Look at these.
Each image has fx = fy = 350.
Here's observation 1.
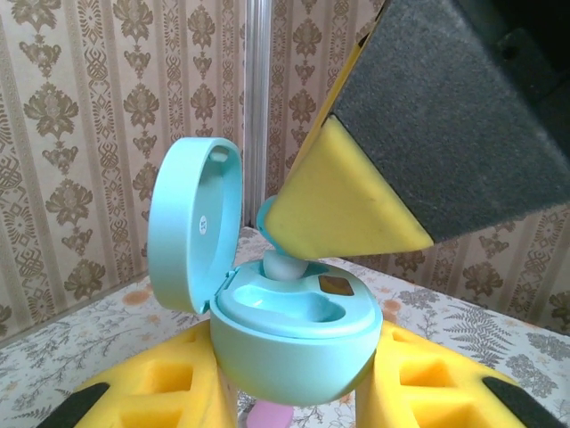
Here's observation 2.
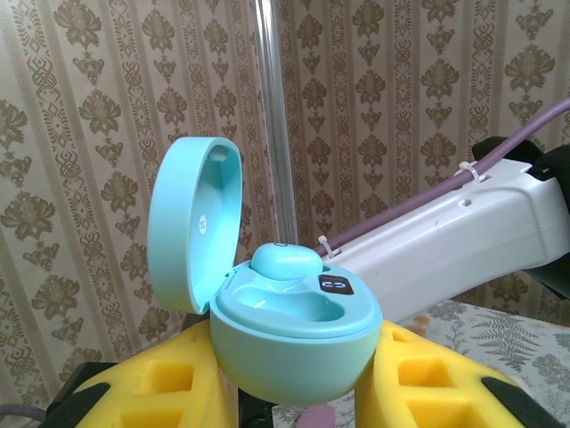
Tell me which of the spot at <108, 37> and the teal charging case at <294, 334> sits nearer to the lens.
The teal charging case at <294, 334>
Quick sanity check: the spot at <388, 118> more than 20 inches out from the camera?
Yes
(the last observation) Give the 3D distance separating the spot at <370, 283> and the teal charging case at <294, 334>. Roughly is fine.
About 6 inches
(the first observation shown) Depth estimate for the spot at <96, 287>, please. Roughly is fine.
About 24 inches
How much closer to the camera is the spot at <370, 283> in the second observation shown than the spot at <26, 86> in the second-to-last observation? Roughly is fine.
10 inches
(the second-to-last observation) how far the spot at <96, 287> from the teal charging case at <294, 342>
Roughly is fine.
About 25 inches
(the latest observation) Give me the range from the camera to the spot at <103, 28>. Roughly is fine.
About 22 inches
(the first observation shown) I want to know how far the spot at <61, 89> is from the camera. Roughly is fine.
About 19 inches
